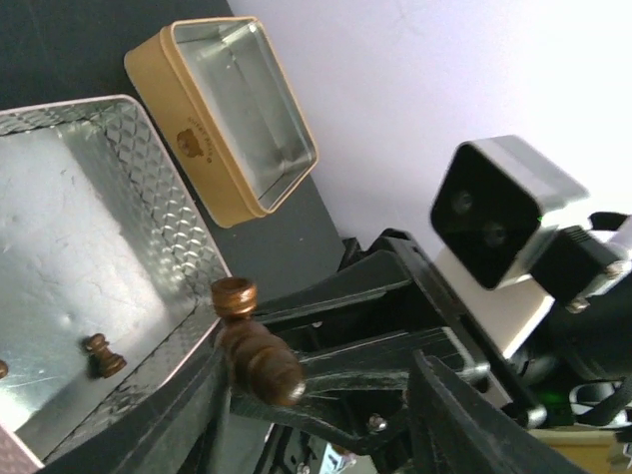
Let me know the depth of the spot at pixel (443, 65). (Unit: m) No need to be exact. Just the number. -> 0.53
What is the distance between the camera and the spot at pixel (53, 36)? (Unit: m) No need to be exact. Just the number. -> 0.28
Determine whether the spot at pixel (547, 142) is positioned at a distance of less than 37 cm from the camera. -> No
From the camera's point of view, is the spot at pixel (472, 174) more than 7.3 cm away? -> Yes
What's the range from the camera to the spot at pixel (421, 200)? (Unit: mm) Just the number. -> 638
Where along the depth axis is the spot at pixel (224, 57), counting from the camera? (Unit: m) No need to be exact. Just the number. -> 0.47
